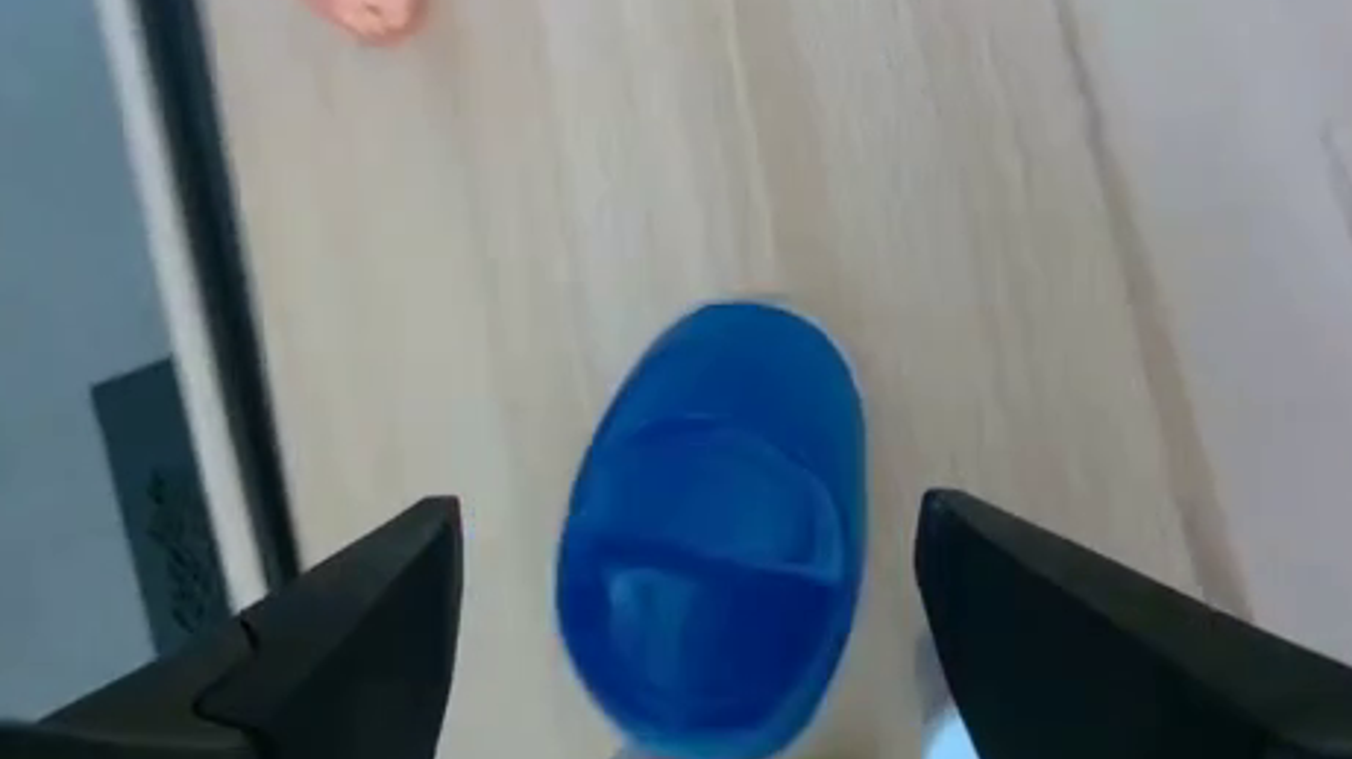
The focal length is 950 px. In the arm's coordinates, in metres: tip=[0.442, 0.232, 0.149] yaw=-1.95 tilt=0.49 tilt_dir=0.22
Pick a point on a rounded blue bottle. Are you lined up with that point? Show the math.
Rounded blue bottle: at (717, 540)
Spot straight below the gripper: (707, 528)
Offset right in the image ≈ 0.002 m
Offset up in the image ≈ -0.001 m
Image right, in the arm's axes = (cos(yaw), sin(yaw)) = (cos(-1.95), sin(-1.95)) = (-0.370, -0.929)
Image up, in the arm's axes = (-sin(yaw), cos(yaw)) = (0.929, -0.370)
Move = offset right × image right + offset up × image up = 0.002 × (-0.370, -0.929) + (-0.001) × (0.929, -0.370) = (-0.002, -0.001) m
Target = tip + move = (0.442, 0.232) + (-0.002, -0.001) = (0.440, 0.231) m
Distance to move = √((-0.002)² + (-0.001)²) = 0.002 m
Lined up (within 0.02 m)? 0.002 < 0.02, so yes
